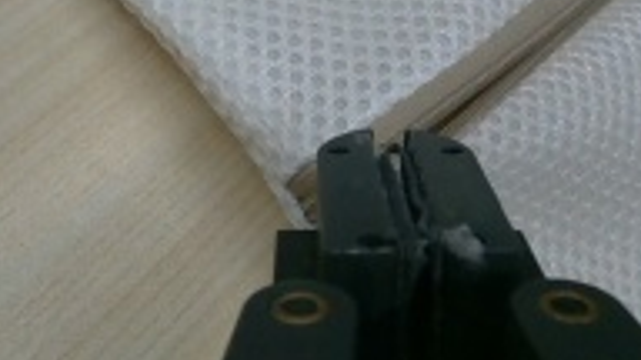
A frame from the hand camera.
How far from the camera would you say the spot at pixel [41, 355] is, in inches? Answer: 5.0in.
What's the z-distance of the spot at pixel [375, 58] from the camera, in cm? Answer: Somewhere near 15.7cm.
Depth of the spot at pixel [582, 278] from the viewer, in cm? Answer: 15.3cm from the camera.
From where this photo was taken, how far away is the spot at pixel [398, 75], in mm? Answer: It's about 154mm away.
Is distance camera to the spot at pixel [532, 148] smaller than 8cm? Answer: No
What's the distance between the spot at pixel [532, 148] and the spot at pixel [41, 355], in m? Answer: Roughly 0.104m.
